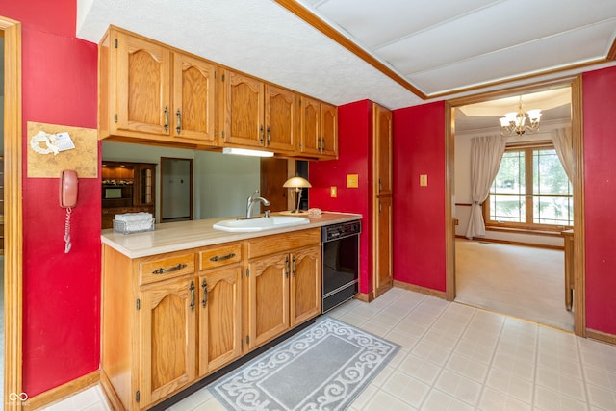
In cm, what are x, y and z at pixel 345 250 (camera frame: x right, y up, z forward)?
(38, -47, 284)

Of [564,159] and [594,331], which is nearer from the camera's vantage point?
[594,331]

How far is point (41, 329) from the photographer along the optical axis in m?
1.60

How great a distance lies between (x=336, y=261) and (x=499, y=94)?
2.32 meters

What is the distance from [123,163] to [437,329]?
6580 millimetres

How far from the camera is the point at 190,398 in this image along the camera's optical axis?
1.66m

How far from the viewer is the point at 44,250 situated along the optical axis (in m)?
1.60

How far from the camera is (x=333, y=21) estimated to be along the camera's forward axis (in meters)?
1.65

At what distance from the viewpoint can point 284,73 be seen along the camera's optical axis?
2271mm

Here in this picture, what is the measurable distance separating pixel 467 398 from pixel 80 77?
3.04 meters

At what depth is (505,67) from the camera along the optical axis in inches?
90.7

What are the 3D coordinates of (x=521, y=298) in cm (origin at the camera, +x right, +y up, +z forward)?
(240, -105, 310)

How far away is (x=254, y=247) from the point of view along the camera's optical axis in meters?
1.96

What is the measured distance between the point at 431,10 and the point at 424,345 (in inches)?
91.5

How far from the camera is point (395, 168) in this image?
348cm

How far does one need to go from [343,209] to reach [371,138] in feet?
2.81

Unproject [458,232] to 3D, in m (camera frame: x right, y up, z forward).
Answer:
(3.58, -0.64, 6.55)

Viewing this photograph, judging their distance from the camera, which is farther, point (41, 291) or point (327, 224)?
point (327, 224)

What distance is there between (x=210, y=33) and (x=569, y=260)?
373cm

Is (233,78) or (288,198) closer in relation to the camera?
(233,78)

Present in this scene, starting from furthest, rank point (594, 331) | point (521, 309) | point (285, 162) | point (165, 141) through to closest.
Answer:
point (285, 162) > point (521, 309) > point (594, 331) > point (165, 141)

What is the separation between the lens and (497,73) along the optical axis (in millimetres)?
2422

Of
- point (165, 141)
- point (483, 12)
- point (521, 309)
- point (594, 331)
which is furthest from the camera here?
point (521, 309)
